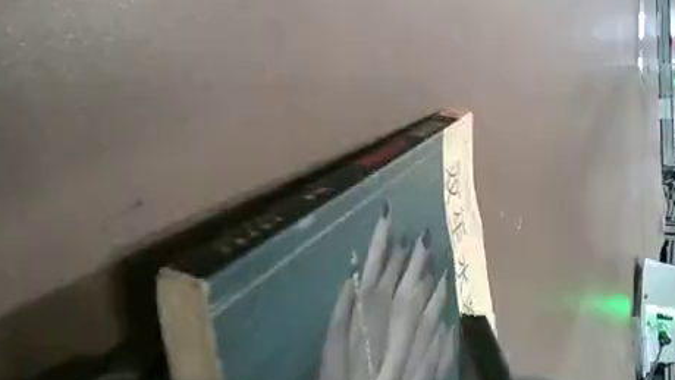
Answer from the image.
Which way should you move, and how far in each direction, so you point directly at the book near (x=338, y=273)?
Left: 0.1 centimetres and up: 1.4 centimetres
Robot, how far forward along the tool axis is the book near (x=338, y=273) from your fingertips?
About 0.9 centimetres
